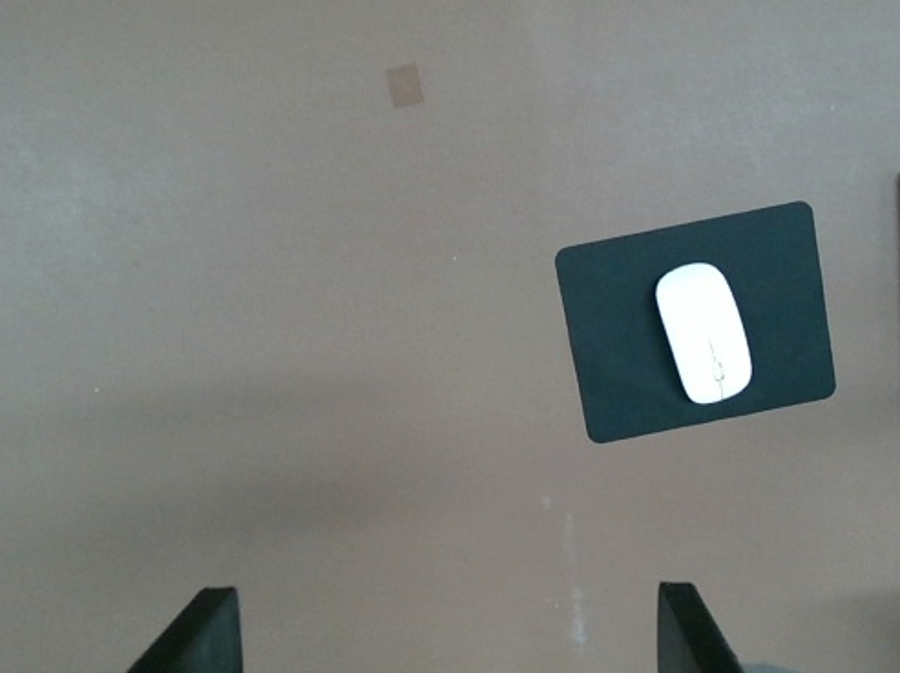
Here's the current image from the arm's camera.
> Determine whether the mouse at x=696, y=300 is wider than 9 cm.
no
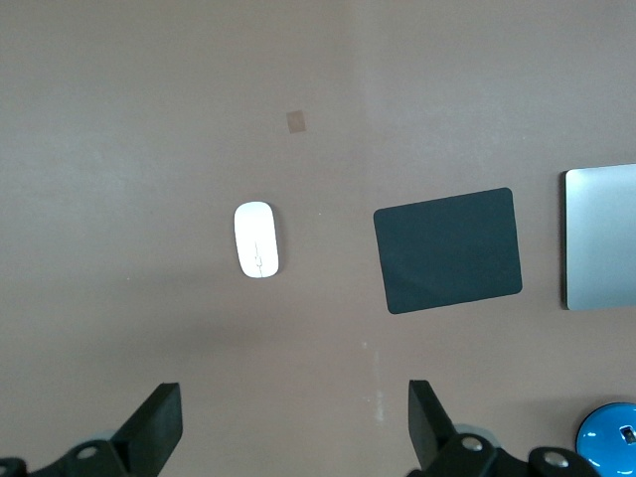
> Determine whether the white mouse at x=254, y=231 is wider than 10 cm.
no
